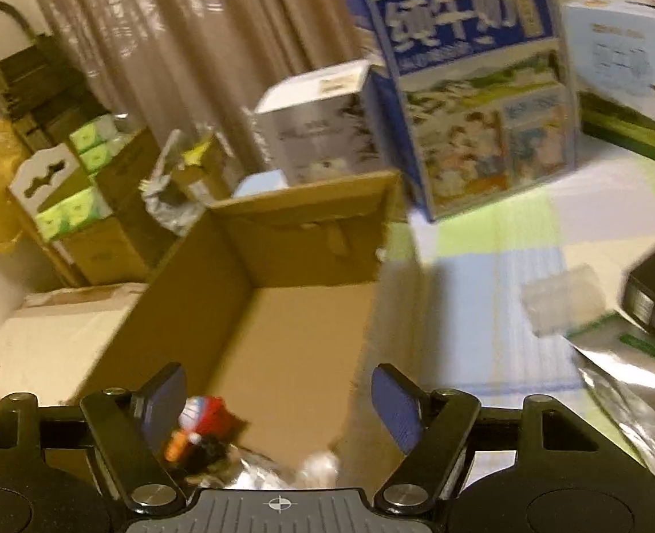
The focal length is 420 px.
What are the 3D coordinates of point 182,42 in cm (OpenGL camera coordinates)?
(-54.6, 88.3, -144.2)

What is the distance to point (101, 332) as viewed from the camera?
1.06 meters

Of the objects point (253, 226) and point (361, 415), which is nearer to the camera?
point (361, 415)

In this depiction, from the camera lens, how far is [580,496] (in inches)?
2.06

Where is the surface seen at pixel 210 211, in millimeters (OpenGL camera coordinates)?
(-127, 61, -453)

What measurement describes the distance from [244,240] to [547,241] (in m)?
0.34

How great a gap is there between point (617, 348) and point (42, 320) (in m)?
1.55

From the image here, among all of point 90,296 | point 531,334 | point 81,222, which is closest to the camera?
point 531,334

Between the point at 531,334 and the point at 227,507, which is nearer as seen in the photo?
the point at 227,507

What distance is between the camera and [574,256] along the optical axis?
1.308 feet

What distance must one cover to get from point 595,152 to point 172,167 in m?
1.07

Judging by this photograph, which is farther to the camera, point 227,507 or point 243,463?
point 243,463

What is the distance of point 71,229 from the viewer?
1062 mm

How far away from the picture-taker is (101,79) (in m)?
1.63

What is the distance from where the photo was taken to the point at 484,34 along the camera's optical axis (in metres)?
0.38

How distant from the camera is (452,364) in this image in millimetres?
359

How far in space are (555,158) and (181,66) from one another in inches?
58.66

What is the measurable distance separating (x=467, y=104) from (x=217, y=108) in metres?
1.43

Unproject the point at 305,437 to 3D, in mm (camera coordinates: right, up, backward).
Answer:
(-17, -145, -346)

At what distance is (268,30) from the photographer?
135.2cm

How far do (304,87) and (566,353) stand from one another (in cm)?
40.2

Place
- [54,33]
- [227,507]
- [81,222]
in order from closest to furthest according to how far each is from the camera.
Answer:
1. [227,507]
2. [81,222]
3. [54,33]

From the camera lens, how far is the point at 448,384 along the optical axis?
13.59 inches
